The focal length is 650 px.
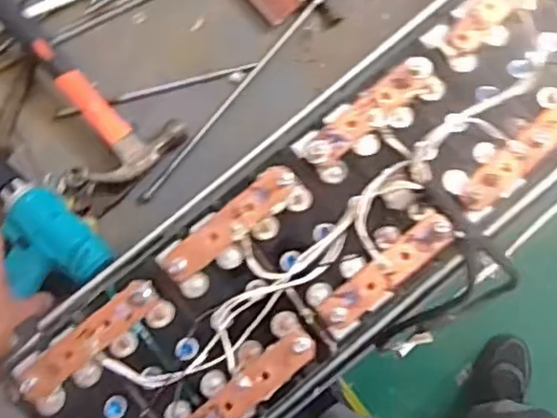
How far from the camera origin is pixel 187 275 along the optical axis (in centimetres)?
44.5

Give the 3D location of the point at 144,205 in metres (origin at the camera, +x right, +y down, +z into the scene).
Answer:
(-0.157, -0.005, 0.766)

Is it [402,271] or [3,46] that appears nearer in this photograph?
[402,271]

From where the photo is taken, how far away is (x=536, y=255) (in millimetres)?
1440

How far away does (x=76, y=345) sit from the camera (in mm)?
442

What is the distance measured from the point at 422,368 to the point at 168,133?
933mm

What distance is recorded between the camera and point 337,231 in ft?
1.49

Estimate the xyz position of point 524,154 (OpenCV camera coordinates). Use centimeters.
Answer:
(17.2, -3.8, 45.1)

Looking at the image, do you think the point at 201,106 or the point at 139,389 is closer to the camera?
the point at 139,389

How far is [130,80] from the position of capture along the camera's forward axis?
0.77 m

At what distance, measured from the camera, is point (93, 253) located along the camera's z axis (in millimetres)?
670

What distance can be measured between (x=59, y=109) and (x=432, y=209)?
496mm

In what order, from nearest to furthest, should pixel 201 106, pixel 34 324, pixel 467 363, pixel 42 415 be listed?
1. pixel 42 415
2. pixel 34 324
3. pixel 201 106
4. pixel 467 363

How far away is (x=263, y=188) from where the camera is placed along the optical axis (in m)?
0.45

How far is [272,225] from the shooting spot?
1.502ft

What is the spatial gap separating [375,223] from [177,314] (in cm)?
15.3

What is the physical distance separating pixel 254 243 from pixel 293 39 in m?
0.39

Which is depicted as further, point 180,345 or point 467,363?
point 467,363

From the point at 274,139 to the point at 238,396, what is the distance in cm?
19.4

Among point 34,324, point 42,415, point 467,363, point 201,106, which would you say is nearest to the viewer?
point 42,415

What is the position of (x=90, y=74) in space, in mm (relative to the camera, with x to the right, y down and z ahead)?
(-221, -159, 759)

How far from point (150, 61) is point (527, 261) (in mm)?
1016

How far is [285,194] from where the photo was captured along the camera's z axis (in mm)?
459
